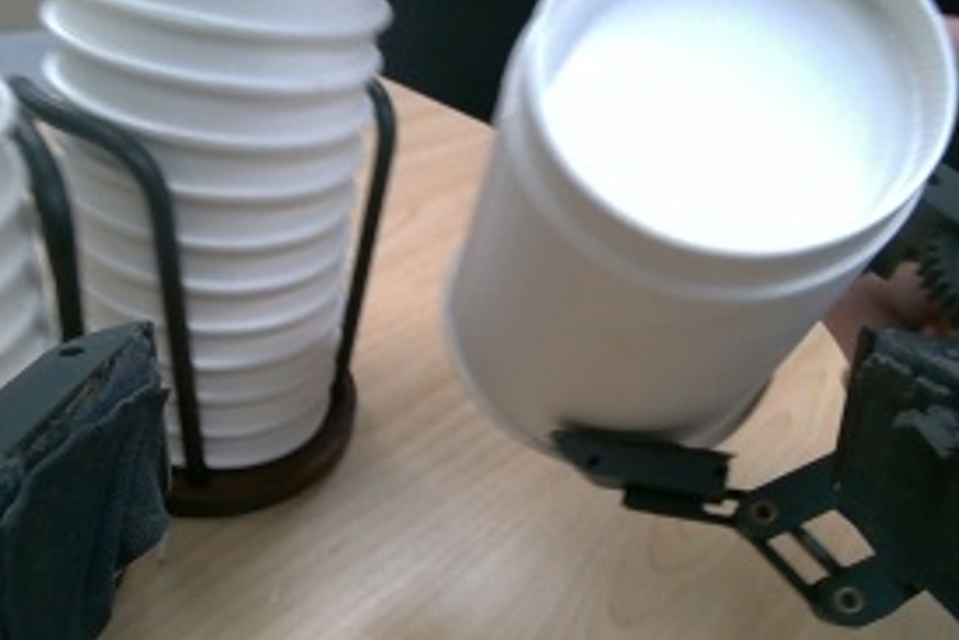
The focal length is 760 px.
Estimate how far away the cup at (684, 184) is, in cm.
12.6
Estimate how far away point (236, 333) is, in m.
0.22
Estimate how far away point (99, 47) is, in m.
0.17
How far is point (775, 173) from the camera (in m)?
0.13
